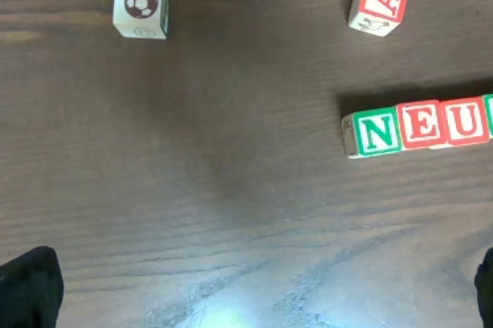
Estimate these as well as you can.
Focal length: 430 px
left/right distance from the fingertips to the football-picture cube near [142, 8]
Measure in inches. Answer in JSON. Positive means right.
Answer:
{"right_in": -3.1}
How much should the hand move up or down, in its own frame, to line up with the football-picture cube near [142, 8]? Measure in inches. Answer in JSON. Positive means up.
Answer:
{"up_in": 0.6}
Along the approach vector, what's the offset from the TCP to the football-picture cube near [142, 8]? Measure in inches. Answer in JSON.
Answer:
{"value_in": 8.1}
